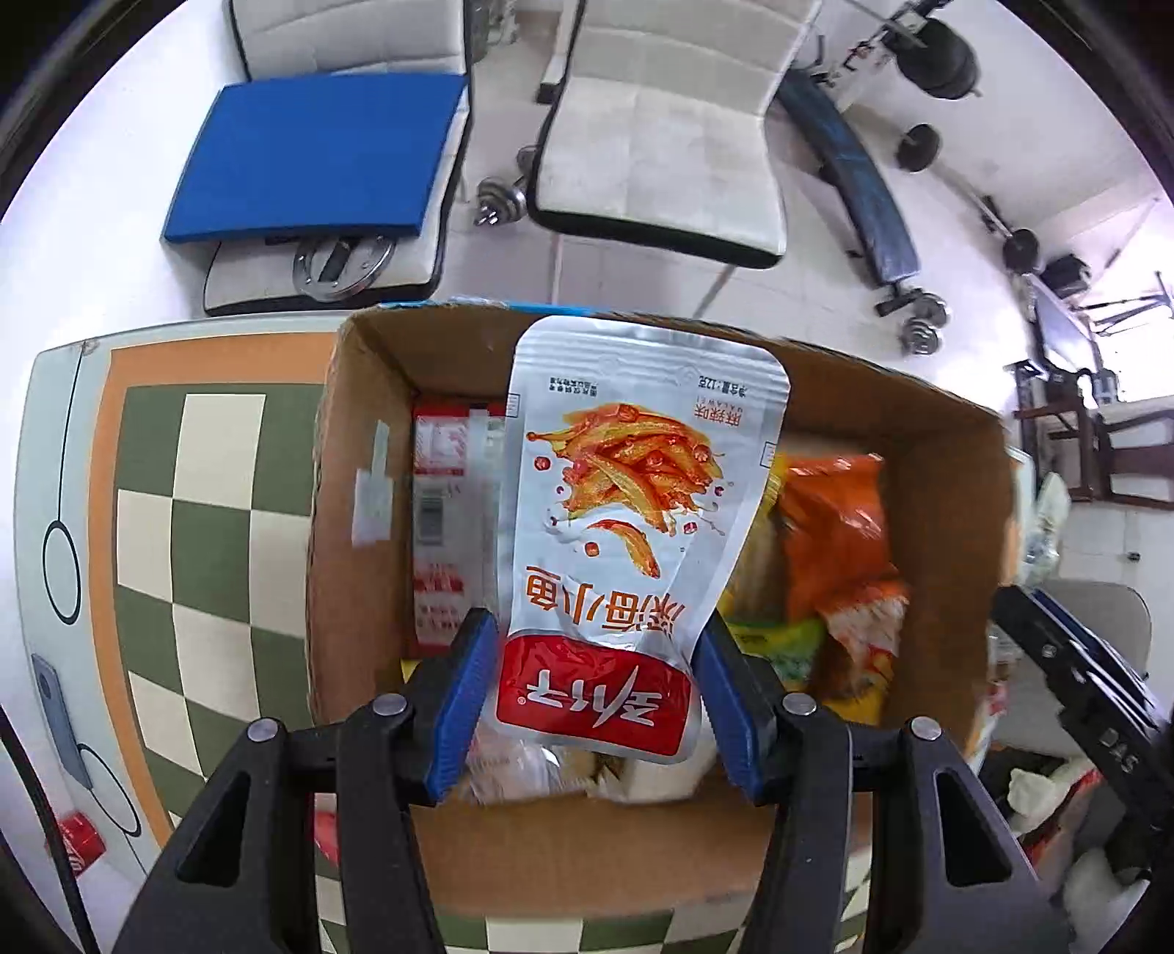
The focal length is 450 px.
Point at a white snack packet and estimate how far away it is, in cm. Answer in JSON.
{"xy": [642, 435], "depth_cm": 9.1}
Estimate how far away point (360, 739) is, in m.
0.061
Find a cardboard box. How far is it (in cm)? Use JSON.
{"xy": [560, 856], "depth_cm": 16.9}
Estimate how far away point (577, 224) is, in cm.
56.5
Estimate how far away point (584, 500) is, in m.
0.095
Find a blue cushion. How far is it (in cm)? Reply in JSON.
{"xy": [320, 166], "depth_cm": 41.0}
